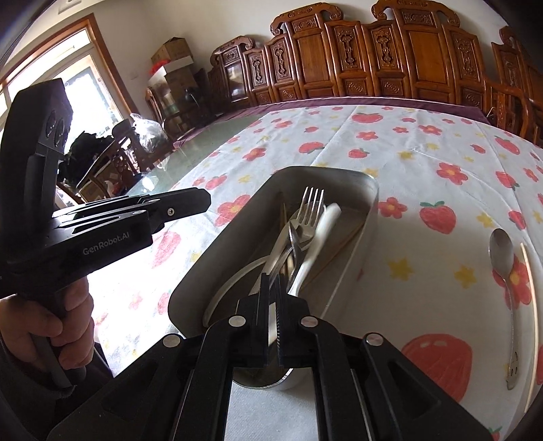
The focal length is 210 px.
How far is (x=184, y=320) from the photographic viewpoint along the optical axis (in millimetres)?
163

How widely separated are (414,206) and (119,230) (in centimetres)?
27.1

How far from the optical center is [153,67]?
1308 mm

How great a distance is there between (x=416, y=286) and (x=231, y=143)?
0.554 m

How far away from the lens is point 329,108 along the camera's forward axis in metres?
0.527

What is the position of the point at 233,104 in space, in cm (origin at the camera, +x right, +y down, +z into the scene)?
(-30.9, -105.9, 153.7)

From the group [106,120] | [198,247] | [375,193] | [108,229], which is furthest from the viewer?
[106,120]

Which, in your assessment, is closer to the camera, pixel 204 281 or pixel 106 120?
pixel 204 281

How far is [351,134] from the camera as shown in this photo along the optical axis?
1.201ft

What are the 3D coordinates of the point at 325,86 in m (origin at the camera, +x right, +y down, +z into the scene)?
(0.338, -0.870, 1.027)

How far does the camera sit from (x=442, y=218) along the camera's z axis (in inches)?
6.95

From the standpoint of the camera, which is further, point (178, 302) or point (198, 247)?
point (198, 247)

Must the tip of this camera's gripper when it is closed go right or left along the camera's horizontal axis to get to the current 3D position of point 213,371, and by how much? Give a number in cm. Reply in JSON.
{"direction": "left", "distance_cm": 1.8}

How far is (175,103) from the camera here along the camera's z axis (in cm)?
145.3

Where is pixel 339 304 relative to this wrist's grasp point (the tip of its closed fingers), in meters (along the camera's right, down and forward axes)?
(0.048, 0.017, 0.006)

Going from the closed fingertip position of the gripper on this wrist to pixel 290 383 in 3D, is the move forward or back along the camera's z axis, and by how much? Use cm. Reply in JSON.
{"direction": "back", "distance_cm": 2.0}

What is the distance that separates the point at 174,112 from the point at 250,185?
170.1 centimetres

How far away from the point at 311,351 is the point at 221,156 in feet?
1.659

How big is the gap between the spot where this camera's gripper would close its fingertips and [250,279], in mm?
80

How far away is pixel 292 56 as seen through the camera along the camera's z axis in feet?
3.321

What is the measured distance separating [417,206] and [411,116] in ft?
1.111

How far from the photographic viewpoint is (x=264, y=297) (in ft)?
0.325

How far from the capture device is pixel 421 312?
0.129 meters

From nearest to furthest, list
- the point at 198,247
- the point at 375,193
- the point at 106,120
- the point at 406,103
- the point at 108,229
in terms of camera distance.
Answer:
the point at 108,229, the point at 375,193, the point at 198,247, the point at 406,103, the point at 106,120

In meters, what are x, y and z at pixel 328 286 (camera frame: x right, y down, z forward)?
(0.052, 0.052, 0.179)

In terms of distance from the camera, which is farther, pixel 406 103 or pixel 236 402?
pixel 406 103
